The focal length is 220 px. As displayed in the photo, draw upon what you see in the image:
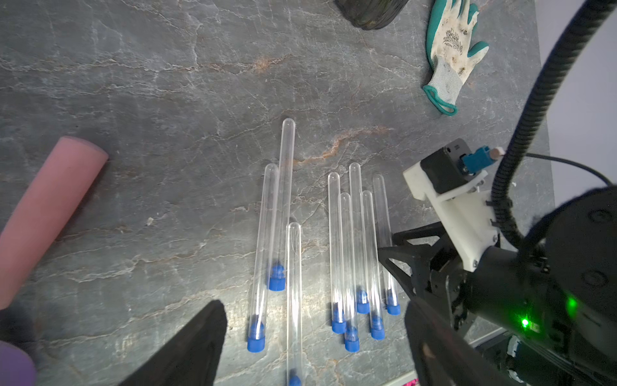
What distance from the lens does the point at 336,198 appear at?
24.7cm

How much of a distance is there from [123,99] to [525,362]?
1.962 feet

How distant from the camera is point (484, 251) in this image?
0.163 metres

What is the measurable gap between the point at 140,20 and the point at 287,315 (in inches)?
11.02

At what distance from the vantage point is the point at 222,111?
204 millimetres

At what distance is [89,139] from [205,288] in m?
0.140

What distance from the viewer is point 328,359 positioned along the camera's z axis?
0.231 m

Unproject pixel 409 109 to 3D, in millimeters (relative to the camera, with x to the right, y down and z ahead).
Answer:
(142, -110, 313)

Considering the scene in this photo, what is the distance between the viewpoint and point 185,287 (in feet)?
0.595

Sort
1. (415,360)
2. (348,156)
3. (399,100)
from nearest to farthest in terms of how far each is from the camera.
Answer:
(415,360)
(348,156)
(399,100)

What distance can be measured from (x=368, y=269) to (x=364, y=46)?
0.267m

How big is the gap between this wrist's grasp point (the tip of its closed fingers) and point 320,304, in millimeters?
151

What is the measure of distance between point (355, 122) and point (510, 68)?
17.35 inches

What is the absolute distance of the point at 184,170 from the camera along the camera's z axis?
187 millimetres

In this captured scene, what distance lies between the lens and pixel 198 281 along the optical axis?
0.186 metres

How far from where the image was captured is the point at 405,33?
32.1cm

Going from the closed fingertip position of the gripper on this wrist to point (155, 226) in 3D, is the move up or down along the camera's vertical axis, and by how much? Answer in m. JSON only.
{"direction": "up", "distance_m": 0.023}

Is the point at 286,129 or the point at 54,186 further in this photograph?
the point at 286,129

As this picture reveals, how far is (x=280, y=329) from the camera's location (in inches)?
8.33

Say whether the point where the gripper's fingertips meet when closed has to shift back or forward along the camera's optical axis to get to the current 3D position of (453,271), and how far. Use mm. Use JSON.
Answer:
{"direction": "forward", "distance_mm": 67}

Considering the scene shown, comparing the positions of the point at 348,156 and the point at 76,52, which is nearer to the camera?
the point at 76,52

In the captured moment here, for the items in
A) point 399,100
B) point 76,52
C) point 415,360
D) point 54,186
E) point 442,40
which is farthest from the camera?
point 442,40

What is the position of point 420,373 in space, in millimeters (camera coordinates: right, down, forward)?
(42, 66, 84)

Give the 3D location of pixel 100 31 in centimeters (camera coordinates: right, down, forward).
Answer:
(-16.6, -11.7, 17.0)

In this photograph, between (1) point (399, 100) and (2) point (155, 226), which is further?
(1) point (399, 100)

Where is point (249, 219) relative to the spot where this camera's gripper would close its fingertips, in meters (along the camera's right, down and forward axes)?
(-0.058, -0.024, 0.112)

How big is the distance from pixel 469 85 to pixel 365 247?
0.345 m
